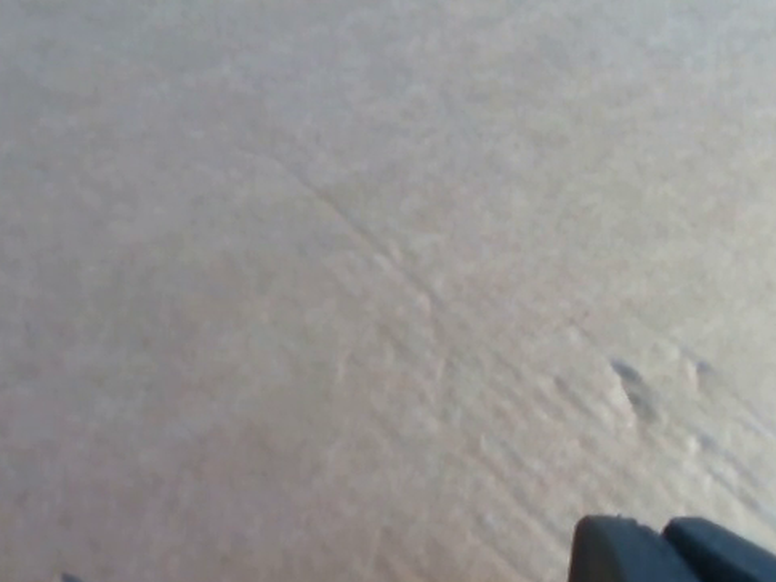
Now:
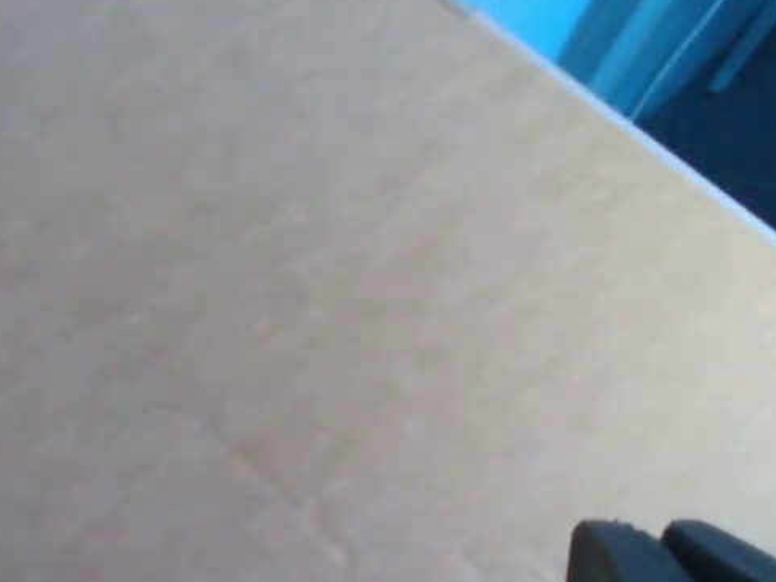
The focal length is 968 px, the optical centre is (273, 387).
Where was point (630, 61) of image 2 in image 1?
out of view
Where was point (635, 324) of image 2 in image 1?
out of view
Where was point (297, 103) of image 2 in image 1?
[628, 24]
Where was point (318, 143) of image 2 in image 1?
[656, 65]
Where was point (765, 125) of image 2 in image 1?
out of view
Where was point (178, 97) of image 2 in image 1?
[500, 13]
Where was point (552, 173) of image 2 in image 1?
out of view
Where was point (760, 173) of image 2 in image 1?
out of view
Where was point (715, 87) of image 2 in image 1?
out of view
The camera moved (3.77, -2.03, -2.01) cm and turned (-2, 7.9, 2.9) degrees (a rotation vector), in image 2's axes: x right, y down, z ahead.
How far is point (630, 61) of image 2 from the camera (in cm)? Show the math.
Same point in image 1: out of view, so can't triangulate
Estimated depth ≈ 134.3 cm
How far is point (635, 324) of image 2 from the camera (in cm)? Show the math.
Same point in image 1: out of view, so can't triangulate
Estimated depth ≈ 23.0 cm
